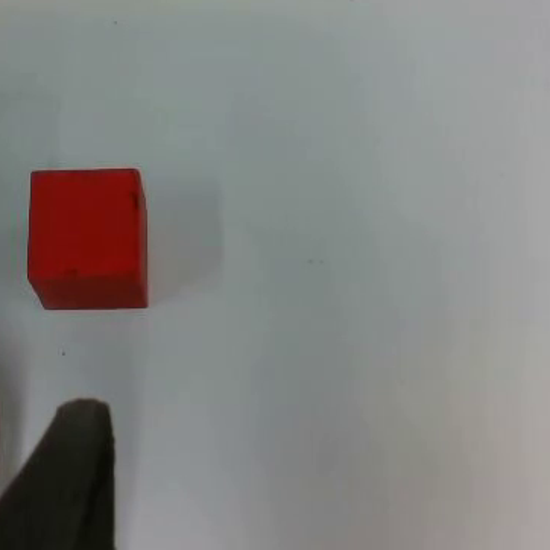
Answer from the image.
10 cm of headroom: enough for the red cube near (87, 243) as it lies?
yes
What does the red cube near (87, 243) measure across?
4.9 cm
